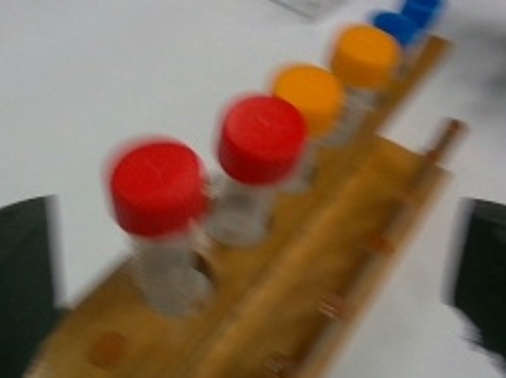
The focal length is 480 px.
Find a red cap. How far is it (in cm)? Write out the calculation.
Position in the image: (155, 177)
Endpoints: (149, 139), (165, 233)
Apparent size = sqrt((165 - 149)**2 + (233 - 139)**2) = 95 px
Physical size ~ 2.0 cm
Distance = focal length * physical size / apparent size = 480 * 2.0 / 95 = 10.1 cm
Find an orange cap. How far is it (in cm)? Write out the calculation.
Position in the image: (306, 85)
Endpoints: (288, 67), (335, 120)
Apparent size = sqrt((335 - 288)**2 + (120 - 67)**2) = 71 px
Physical size ~ 2.1 cm
Distance = focal length * physical size / apparent size = 480 * 2.1 / 71 = 14.2 cm
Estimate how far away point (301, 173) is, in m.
0.155
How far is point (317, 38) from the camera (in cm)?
39.2
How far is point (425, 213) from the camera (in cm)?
27.8
